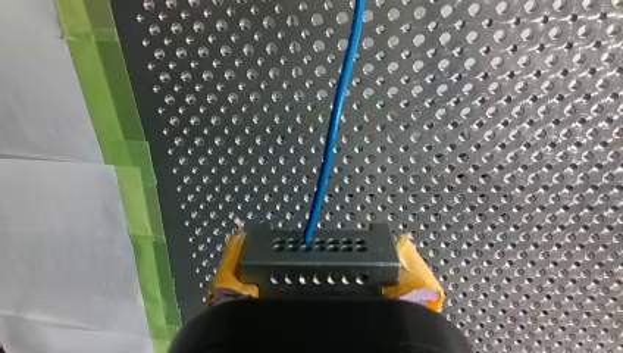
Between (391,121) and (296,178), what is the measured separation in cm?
10.4

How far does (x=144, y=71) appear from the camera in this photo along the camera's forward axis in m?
0.395

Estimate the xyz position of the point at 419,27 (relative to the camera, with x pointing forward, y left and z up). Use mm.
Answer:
(346, -83, 126)

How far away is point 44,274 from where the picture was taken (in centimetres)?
54.7

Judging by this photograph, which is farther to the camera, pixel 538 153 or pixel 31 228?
pixel 31 228

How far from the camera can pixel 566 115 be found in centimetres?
36.0

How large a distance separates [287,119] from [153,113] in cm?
12.7

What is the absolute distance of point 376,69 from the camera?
365mm

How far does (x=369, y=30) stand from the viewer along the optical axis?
35.2cm

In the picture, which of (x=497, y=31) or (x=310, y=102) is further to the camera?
(x=310, y=102)

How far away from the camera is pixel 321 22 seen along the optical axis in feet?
1.167

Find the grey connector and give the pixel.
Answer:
[319, 246]

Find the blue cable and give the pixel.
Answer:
(338, 111)

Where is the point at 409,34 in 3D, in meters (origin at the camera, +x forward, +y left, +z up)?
(0.350, -0.075, 0.122)

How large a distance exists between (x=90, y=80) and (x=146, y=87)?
53mm

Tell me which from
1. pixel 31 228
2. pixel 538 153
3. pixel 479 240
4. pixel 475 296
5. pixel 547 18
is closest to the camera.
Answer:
pixel 547 18

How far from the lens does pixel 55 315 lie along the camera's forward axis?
580 mm

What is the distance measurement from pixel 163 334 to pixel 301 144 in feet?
1.018

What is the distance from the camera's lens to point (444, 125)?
378 millimetres
